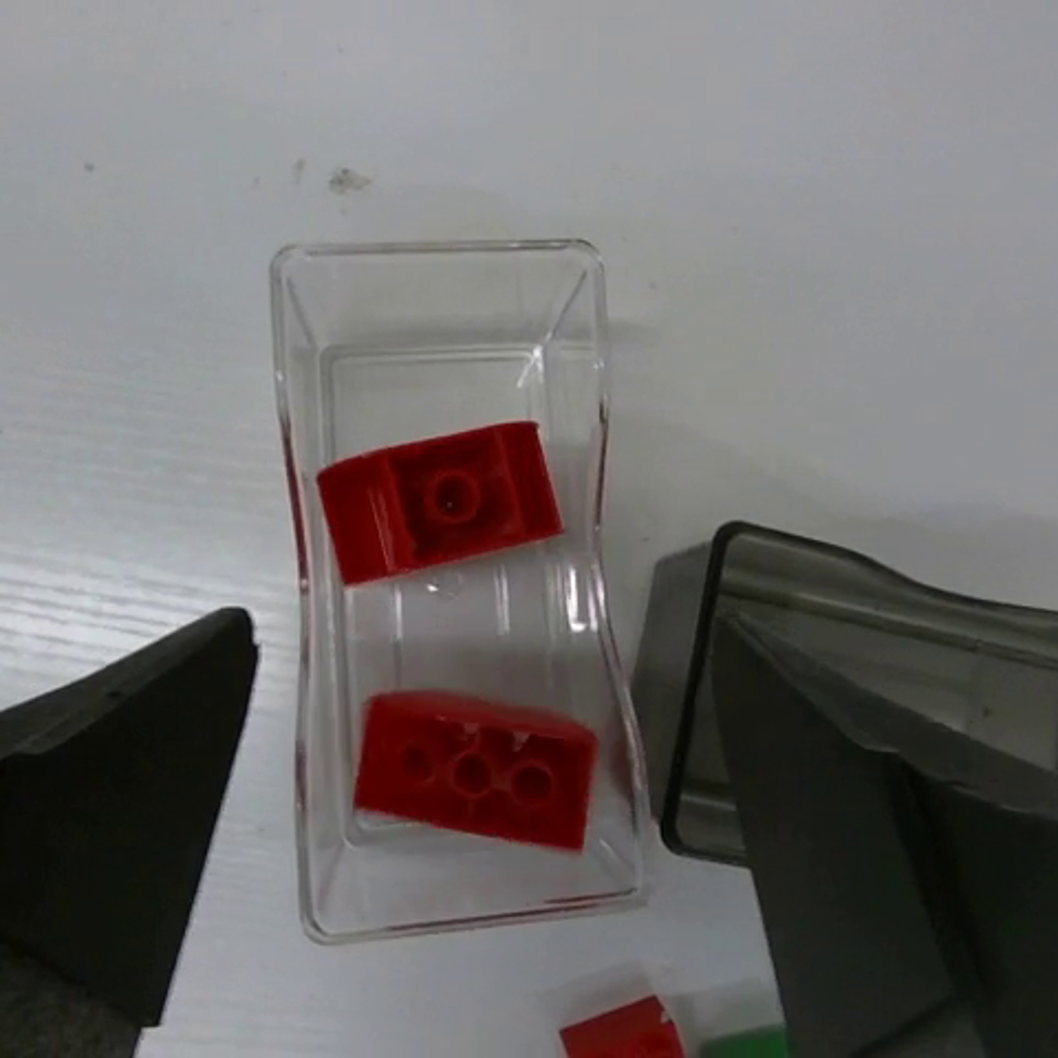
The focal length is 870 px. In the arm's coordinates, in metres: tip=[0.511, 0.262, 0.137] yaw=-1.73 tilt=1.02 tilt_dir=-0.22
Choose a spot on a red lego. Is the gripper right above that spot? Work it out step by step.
Red lego: pixel (417, 505)
Spot straight below the gripper: (459, 641)
Gap right in the picture ≈ -0.012 m
Gap up in the picture ≈ 0.033 m
Picture right, in the arm's axes = (cos(yaw), sin(yaw)) = (cos(-1.73), sin(-1.73)) = (-0.159, -0.987)
Picture up, in the arm's axes = (-sin(yaw), cos(yaw)) = (0.987, -0.159)
Move = gap right * picture right + gap up * picture up = -0.012 * (-0.159, -0.987) + 0.033 * (0.987, -0.159) = (0.034, 0.007) m
Goal = tip + move = (0.511, 0.262) + (0.034, 0.007) = (0.545, 0.269) m
Distance to move = sqrt(0.034^2 + 0.007^2) = 0.035 m
Lined up (within 0.02 m)? 0.035 >= 0.02, so no
